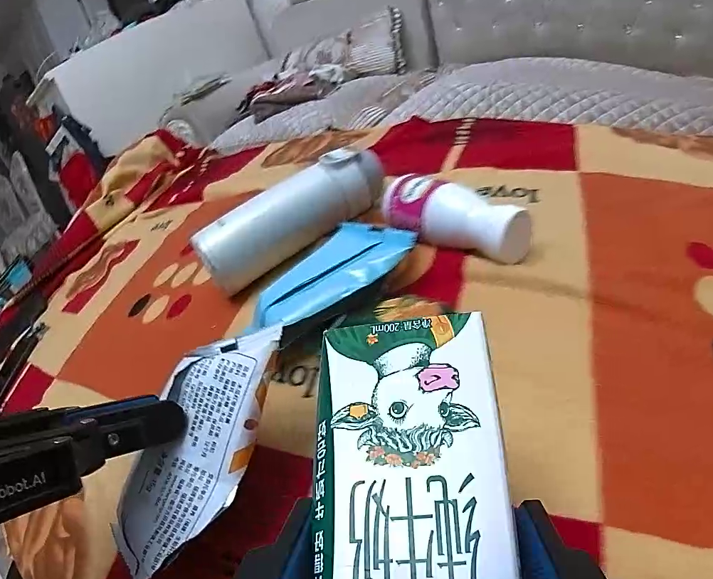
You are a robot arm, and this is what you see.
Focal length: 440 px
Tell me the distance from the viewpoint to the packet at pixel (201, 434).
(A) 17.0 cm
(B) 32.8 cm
A
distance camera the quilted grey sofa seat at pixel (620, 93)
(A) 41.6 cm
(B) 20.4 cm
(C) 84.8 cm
C
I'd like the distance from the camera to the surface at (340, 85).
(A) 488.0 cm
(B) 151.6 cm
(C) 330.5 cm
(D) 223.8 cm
B
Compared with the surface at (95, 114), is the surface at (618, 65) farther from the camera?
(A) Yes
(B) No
B
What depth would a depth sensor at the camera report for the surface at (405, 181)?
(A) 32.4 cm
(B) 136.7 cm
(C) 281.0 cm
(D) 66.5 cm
A
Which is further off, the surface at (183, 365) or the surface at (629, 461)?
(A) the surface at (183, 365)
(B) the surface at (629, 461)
A
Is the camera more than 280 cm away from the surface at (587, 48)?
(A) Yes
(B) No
B
